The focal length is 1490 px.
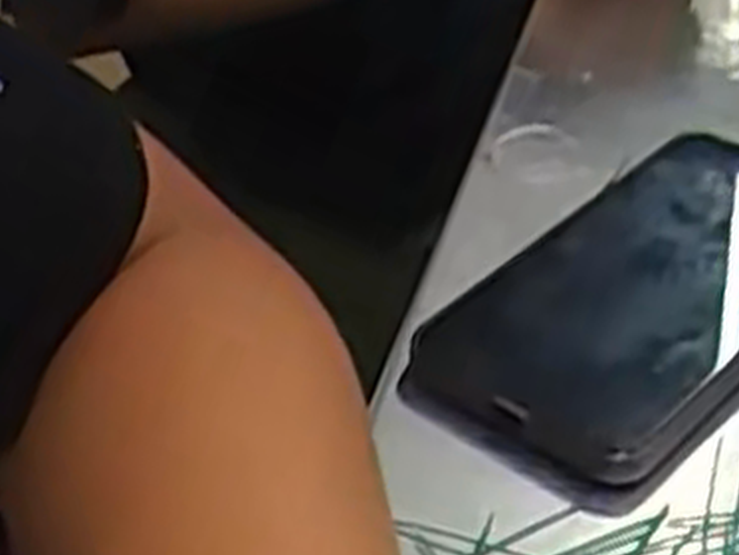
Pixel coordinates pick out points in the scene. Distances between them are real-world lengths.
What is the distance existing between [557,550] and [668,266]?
0.112 m

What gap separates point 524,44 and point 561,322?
339mm

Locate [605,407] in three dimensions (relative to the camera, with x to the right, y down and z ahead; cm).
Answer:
(6.4, 3.5, 40.4)

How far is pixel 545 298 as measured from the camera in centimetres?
44.4

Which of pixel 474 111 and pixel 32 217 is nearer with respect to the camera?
pixel 32 217

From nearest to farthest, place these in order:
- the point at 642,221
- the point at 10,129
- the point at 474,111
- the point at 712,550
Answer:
the point at 10,129 < the point at 712,550 < the point at 642,221 < the point at 474,111

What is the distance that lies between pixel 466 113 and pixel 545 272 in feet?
0.924

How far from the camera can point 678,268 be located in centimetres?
45.2

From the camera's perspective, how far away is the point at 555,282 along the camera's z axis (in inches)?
17.65

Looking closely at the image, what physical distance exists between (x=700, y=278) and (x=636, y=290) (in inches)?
0.89

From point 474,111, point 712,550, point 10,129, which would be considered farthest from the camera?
point 474,111

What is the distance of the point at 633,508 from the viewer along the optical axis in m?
0.389

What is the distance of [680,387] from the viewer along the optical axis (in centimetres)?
40.6

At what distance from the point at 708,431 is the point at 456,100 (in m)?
0.343

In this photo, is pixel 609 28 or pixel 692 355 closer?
pixel 692 355

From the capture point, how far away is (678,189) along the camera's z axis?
18.98 inches

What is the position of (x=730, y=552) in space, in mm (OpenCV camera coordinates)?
(91, 69, 374)

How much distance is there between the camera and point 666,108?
1.775ft

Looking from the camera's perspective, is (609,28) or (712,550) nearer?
(712,550)

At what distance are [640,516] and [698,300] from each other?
8.2 cm

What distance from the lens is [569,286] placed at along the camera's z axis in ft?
1.462

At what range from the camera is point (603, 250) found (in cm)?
45.6

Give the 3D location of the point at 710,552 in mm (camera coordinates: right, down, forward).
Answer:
(86, 69, 375)
